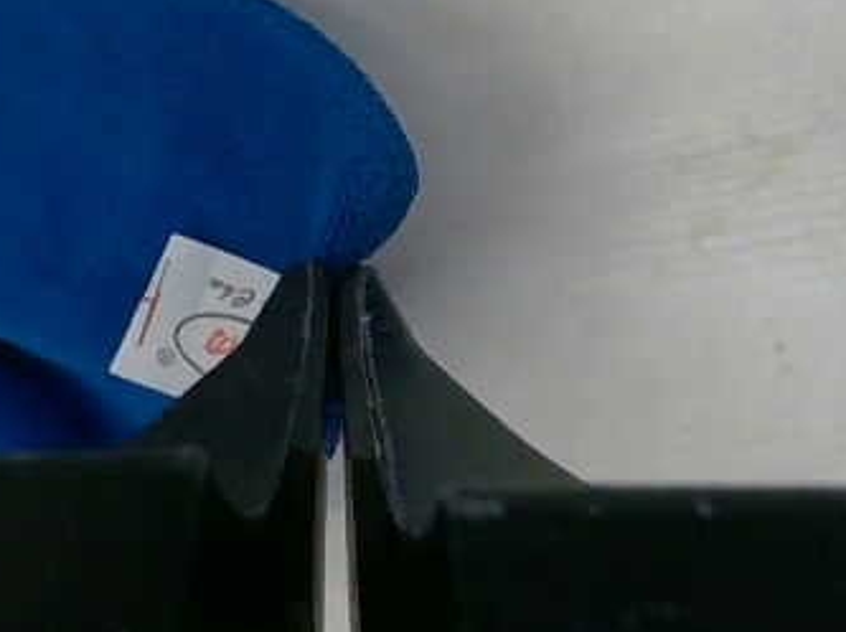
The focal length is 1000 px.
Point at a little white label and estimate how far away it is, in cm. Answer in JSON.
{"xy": [194, 316], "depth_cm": 19.5}
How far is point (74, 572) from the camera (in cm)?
3.2
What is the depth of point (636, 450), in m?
0.202
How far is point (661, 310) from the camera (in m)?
0.193
